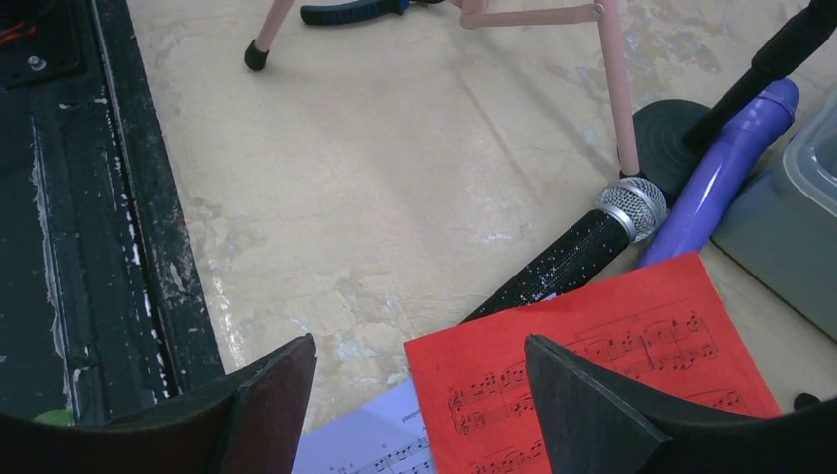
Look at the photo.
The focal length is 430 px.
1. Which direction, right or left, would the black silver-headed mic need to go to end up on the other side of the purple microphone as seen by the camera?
right
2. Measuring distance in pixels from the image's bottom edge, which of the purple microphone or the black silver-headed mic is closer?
the black silver-headed mic
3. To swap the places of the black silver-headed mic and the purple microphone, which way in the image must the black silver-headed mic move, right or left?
right
